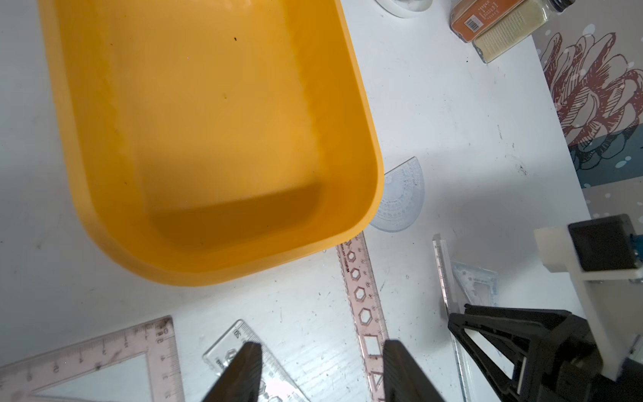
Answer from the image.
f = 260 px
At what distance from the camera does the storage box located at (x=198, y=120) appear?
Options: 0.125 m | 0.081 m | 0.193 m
0.193 m
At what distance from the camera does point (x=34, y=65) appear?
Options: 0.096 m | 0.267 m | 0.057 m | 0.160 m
0.160 m
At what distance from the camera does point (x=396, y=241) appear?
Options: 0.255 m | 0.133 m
0.255 m
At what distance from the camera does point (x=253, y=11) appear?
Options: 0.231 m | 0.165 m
0.231 m
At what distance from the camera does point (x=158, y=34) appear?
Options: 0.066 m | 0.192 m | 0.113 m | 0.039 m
0.192 m
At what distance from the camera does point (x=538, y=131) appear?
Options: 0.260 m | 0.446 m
0.446 m
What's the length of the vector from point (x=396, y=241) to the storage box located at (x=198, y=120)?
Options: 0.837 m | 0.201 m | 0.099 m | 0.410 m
0.201 m
